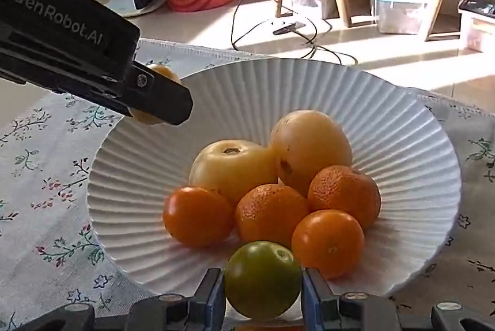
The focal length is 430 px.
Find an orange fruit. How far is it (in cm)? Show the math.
Location: (328, 241)
Edge pixels: (298, 225), (359, 258)
Apparent span = sqrt((359 - 298)^2 + (258 - 225)^2) = 69 px
Physical span ≈ 3.0 cm
Depth = focal length * physical span / apparent span = 430 * 3.0 / 69 = 18.7 cm
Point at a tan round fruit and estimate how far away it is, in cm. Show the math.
Location: (305, 142)
Edge pixels: (277, 168), (337, 126)
Apparent span = sqrt((337 - 277)^2 + (168 - 126)^2) = 73 px
Physical span ≈ 4.0 cm
Depth = focal length * physical span / apparent span = 430 * 4.0 / 73 = 23.6 cm
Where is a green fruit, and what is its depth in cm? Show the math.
Location: (260, 272)
Edge pixels: (262, 241), (262, 319)
Apparent span = 319 - 241 = 78 px
Physical span ≈ 2.6 cm
Depth = focal length * physical span / apparent span = 430 * 2.6 / 78 = 14.3 cm
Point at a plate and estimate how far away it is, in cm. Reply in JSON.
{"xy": [398, 142], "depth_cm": 25.3}
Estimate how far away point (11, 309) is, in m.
0.21
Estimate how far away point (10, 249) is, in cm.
24.0
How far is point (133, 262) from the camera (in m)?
0.19
